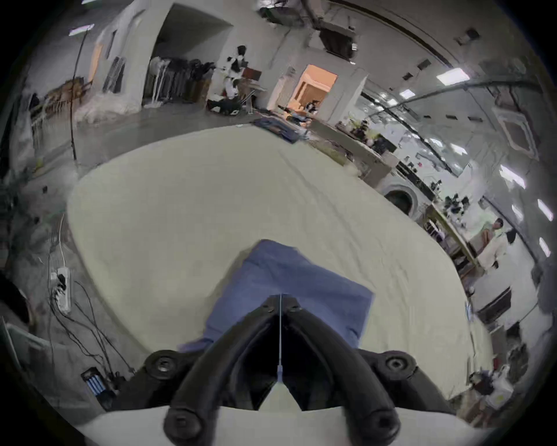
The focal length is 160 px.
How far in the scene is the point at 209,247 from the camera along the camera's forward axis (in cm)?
24.6

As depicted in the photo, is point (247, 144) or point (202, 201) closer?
point (202, 201)

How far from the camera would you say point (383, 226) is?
1.968 ft

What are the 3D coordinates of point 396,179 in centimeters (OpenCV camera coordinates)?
(107.8, -40.4, 123.0)

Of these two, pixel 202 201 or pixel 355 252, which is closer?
pixel 202 201

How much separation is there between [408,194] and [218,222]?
5.536 feet

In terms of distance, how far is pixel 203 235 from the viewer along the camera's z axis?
0.255 m

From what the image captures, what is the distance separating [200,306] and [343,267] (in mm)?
288

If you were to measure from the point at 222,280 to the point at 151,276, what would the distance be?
0.104m

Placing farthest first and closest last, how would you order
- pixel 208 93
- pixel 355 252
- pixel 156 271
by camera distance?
pixel 208 93 → pixel 355 252 → pixel 156 271

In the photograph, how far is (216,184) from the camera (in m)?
0.353

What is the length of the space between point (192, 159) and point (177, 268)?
0.306 meters

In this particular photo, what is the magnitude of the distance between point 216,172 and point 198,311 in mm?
321

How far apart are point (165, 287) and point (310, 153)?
90.1 cm

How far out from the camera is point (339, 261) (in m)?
0.343

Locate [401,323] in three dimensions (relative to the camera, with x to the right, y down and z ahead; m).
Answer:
(0.299, 0.242, 0.279)

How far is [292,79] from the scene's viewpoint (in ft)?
14.594

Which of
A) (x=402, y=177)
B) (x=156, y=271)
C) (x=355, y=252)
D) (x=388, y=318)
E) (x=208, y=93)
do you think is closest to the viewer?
(x=156, y=271)

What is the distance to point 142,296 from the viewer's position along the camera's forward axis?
15.2cm

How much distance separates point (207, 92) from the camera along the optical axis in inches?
123.37

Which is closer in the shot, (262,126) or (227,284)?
(227,284)

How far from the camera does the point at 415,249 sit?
0.621m

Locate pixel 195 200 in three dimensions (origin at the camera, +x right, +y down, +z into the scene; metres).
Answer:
(-0.165, -0.045, 0.297)
